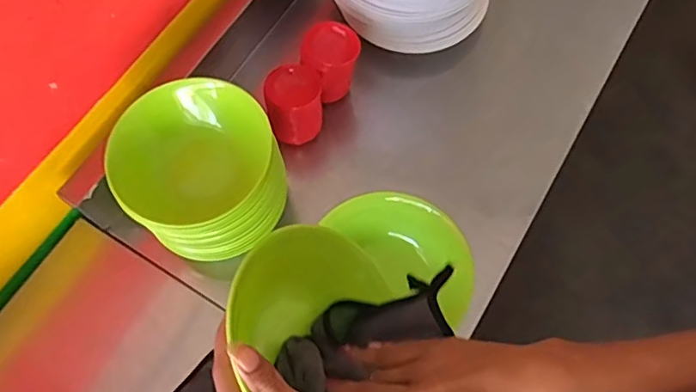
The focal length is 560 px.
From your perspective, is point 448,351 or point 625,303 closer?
point 448,351

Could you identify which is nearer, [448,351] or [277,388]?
[277,388]

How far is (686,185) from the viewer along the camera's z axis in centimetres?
175.7

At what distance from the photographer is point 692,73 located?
5.844 feet

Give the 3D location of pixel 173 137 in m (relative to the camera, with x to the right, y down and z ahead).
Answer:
(-0.187, -0.062, 0.604)

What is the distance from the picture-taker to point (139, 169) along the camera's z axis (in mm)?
595

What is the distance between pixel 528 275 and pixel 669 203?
62.0 centimetres

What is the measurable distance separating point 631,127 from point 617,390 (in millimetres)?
1606

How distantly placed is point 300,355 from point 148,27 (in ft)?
1.60

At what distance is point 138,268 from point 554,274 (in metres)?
1.12

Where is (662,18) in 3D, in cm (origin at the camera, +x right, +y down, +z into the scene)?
(99.5, -56.2, 178.9)

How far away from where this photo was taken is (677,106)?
5.651ft

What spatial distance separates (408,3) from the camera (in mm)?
727

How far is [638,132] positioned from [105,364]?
1654 mm

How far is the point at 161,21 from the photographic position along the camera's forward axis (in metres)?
0.73

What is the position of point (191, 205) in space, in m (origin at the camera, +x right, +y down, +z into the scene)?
(-0.172, 0.011, 0.618)

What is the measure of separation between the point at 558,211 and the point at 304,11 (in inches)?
35.79

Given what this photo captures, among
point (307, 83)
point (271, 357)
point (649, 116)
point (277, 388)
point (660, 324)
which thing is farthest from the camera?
point (649, 116)

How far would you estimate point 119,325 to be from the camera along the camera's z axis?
0.77 metres

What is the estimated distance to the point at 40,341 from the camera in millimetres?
716

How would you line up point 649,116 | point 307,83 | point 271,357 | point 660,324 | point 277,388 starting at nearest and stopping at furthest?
point 277,388 → point 271,357 → point 307,83 → point 660,324 → point 649,116

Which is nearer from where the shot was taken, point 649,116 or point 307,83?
point 307,83

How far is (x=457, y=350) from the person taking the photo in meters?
0.42
